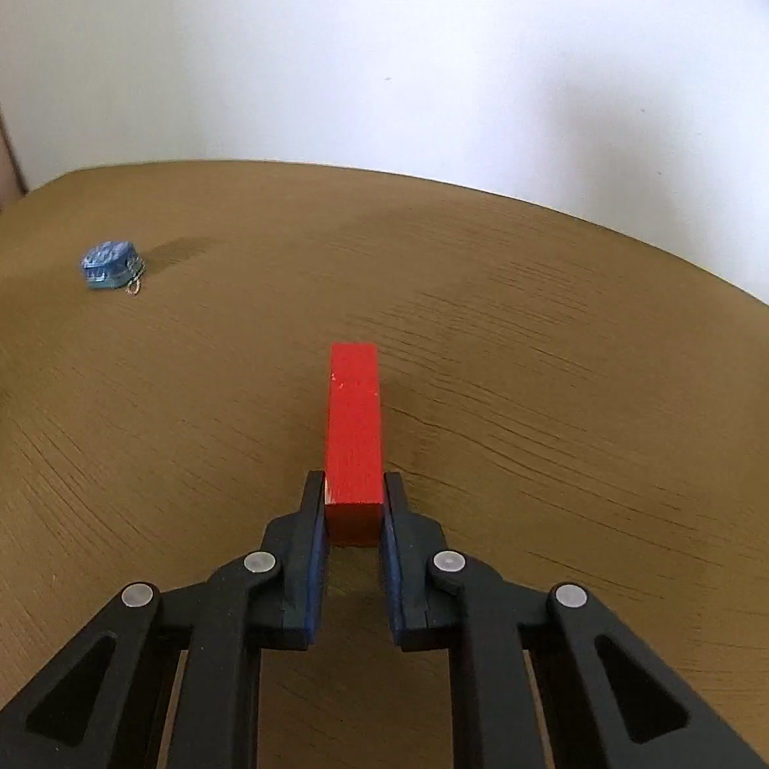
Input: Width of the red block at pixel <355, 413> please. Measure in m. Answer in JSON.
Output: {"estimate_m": 0.015}
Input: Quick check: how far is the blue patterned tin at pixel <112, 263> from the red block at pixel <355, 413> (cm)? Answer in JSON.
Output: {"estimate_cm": 20.1}
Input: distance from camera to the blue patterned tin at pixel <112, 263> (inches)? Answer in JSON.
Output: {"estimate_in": 8.5}
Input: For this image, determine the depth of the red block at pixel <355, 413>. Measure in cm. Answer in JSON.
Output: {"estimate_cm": 11.9}
